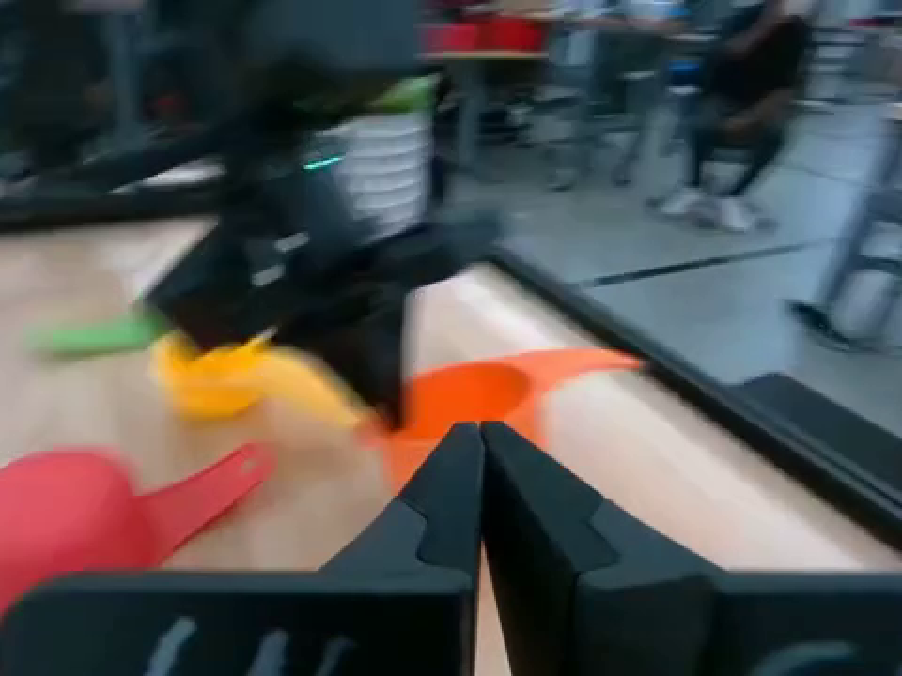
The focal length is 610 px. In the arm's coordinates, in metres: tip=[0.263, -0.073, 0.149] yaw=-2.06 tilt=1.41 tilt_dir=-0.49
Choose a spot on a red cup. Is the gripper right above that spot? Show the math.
Red cup: at (57, 519)
Going straight down, the gripper lands: below the picture
Offset right in the picture ≈ -0.152 m
Offset up in the picture ≈ 0.089 m
Picture right, in the arm's axes = (cos(yaw), sin(yaw)) = (cos(-2.06), sin(-2.06)) = (-0.470, -0.883)
Picture up, in the arm's axes = (-sin(yaw), cos(yaw)) = (0.883, -0.470)
Move = offset right * picture right + offset up * picture up = -0.152 * (-0.470, -0.883) + 0.089 * (0.883, -0.470) = (0.150, 0.092) m
Target = tip + move = (0.263, -0.073) + (0.150, 0.092) = (0.413, 0.019) m
Length of the move = sqrt(0.150^2 + 0.092^2) = 0.176 m
Lined up (within 0.02 m)? 0.176 >= 0.02, so no
